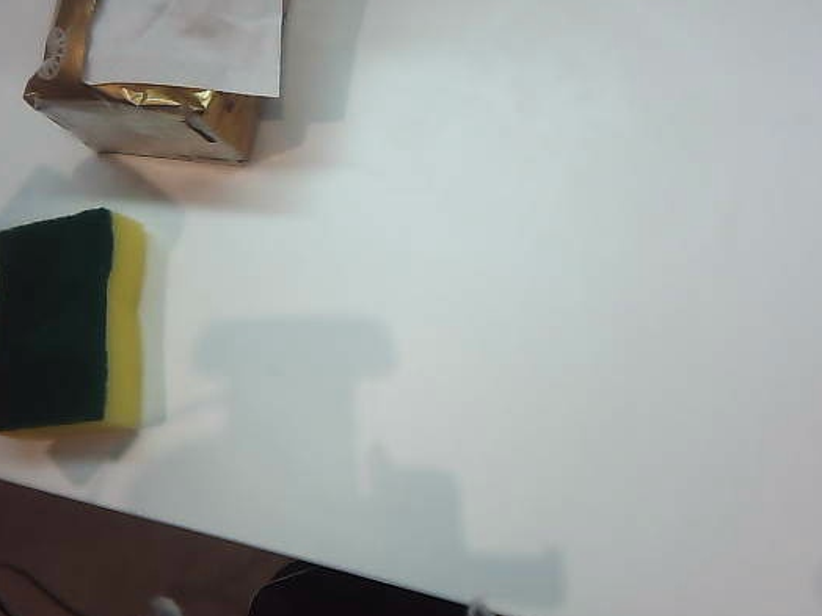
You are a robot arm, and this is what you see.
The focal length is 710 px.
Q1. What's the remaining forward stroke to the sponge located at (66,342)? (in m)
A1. Roughly 0.22 meters ahead of the tips.

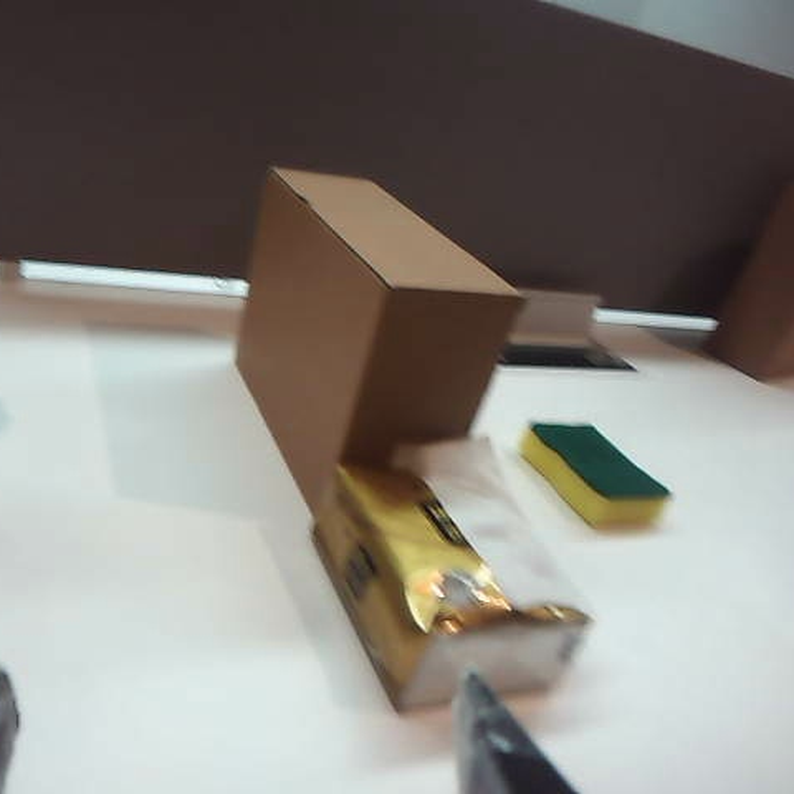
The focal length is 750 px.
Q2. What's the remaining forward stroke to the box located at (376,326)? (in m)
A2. Roughly 0.32 meters ahead of the tips.

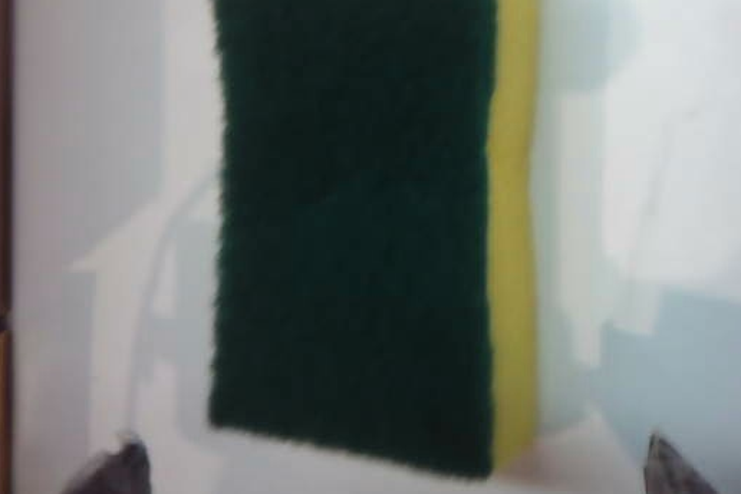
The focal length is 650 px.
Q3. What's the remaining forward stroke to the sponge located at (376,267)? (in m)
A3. Roughly 0.05 meters ahead of the tips.

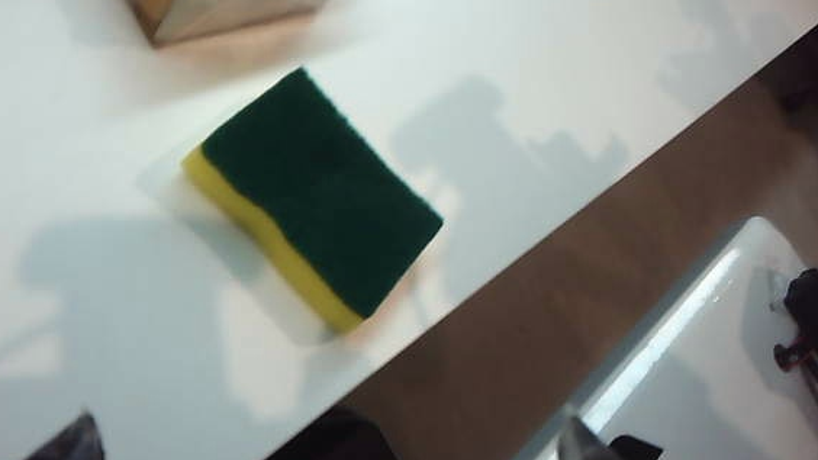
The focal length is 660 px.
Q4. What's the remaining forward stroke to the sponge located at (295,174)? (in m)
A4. Roughly 0.18 meters ahead of the tips.

